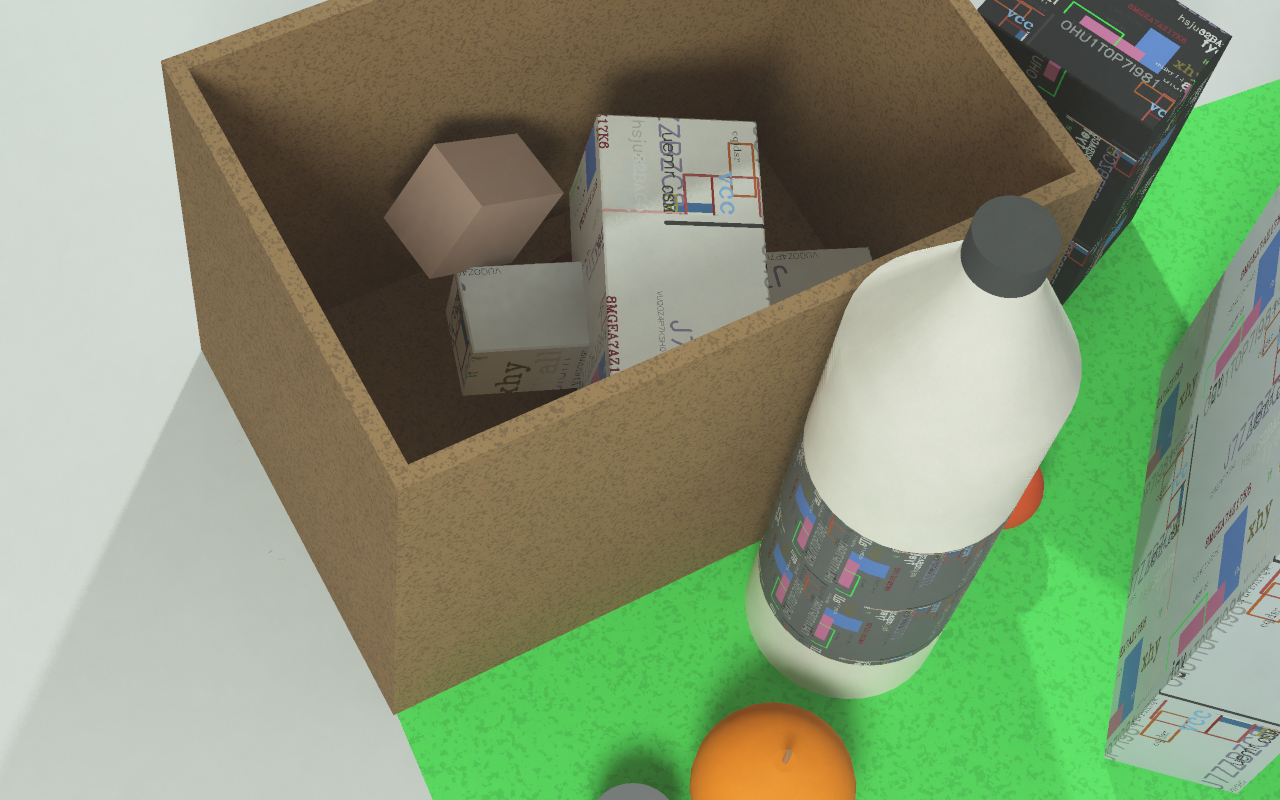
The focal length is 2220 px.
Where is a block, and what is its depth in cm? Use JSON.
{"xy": [472, 204], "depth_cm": 91.3}
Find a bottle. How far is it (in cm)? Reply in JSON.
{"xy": [914, 453], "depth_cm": 77.8}
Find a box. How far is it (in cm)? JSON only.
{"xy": [665, 234], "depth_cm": 91.9}
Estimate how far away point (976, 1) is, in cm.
117.3
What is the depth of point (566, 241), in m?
1.072
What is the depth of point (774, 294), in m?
0.979
